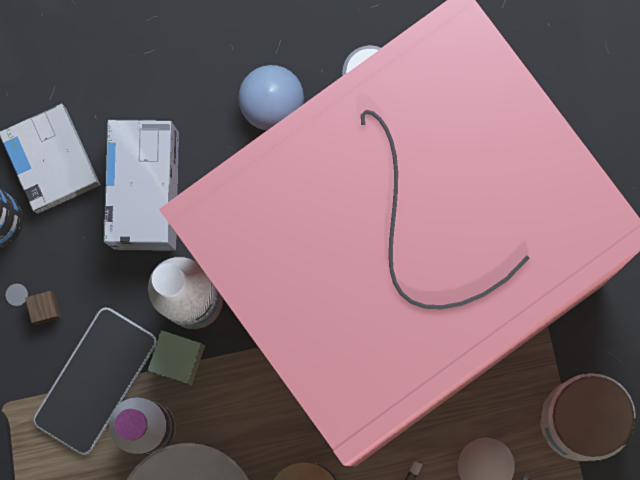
[request] From where this photo was taken, how far away is the box at [49, 158]?
Options: 3.4 feet | 7.0 feet | 14.5 feet | 1.6 feet
[reply] 7.0 feet
[request] Relative to the camera, is the point at [604, 155] farther off than the point at [472, 49]?
Options: No | Yes
[reply] Yes
[request] I'd like the distance from the camera to the jar at [588, 418].
Options: 14.0 feet | 1.4 feet | 6.4 feet | 3.0 feet
[reply] 6.4 feet
[request] Quick one: depth of the ball at [269, 96]?
Options: 9.8 feet | 6.9 feet
[reply] 6.9 feet
[request] How far is the cube at [43, 307] from where the picture was taken?
Options: 28.4 feet | 14.0 feet | 6.9 feet
[reply] 6.9 feet
[request] Give the depth of the point at [605, 88] relative to the camera.
Options: 31.7 feet | 11.6 feet | 7.0 feet | 19.2 feet
[reply] 7.0 feet
[request] what depth is the point at [279, 118] at
Options: 6.9 feet | 3.5 feet | 13.7 feet
[reply] 6.9 feet
